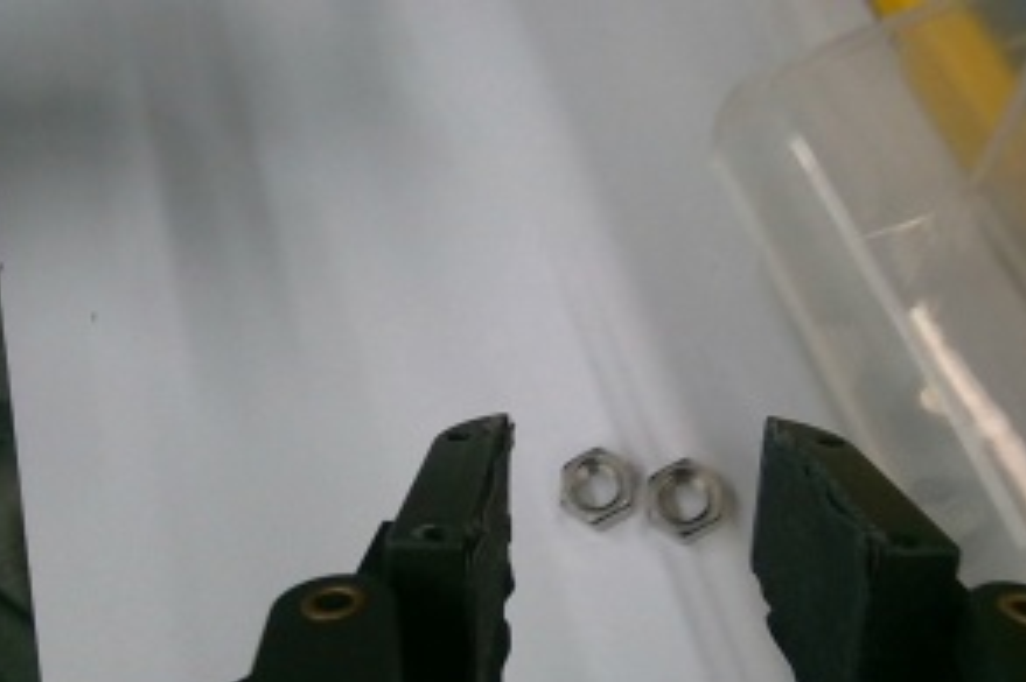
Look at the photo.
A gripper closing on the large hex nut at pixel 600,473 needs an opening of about 2.1 cm.
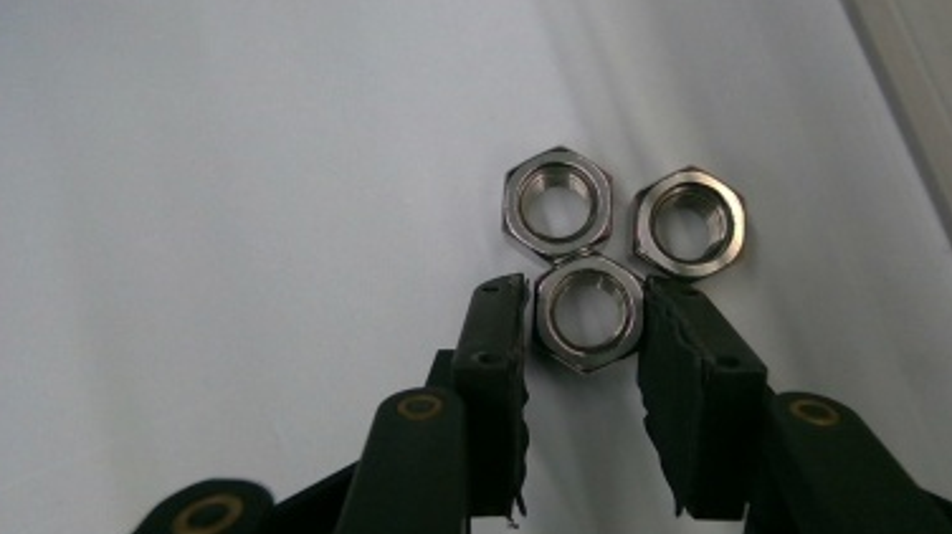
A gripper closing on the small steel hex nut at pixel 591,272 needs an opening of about 1.8 cm.
